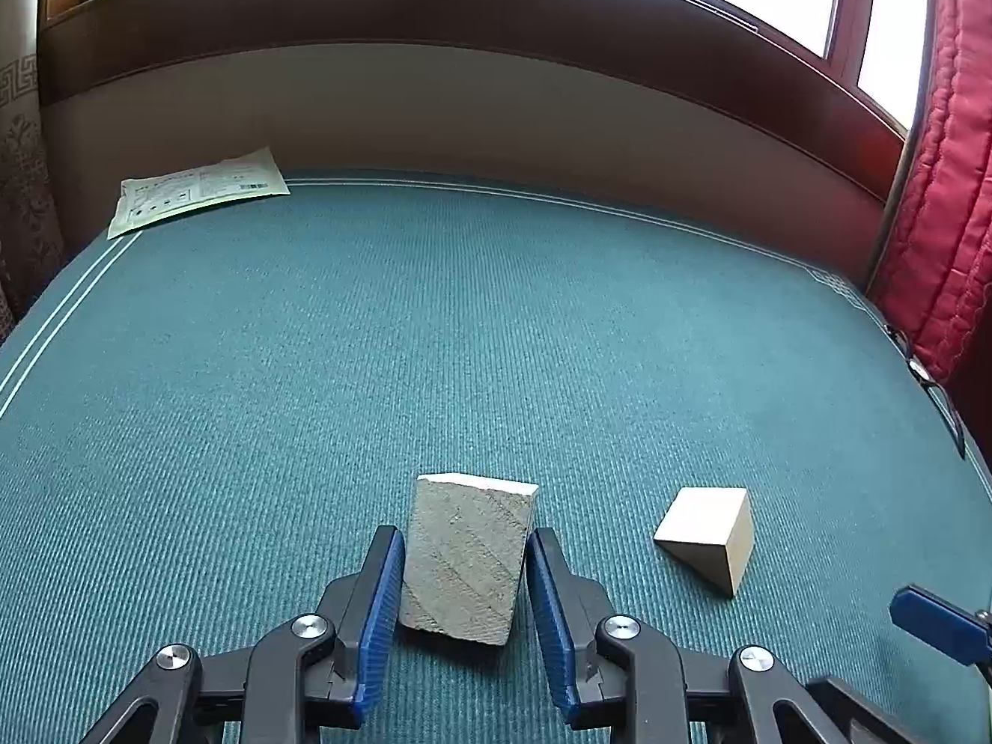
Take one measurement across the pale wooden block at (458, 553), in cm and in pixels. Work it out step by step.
Physical size: about 3.0 cm
Edges: (406, 544), (522, 566)
Apparent size = sqrt((522 - 406)^2 + (566 - 544)^2) = 118 px
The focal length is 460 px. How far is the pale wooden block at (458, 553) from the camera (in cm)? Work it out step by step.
Depth = focal length * physical size / apparent size = 460 * 3.0 / 118 = 11.7 cm
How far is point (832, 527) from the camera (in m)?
0.160
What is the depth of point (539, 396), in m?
0.190
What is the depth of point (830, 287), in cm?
37.5
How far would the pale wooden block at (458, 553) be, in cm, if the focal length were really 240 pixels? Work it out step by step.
Depth = focal length * physical size / apparent size = 240 * 3.0 / 118 = 6.1 cm
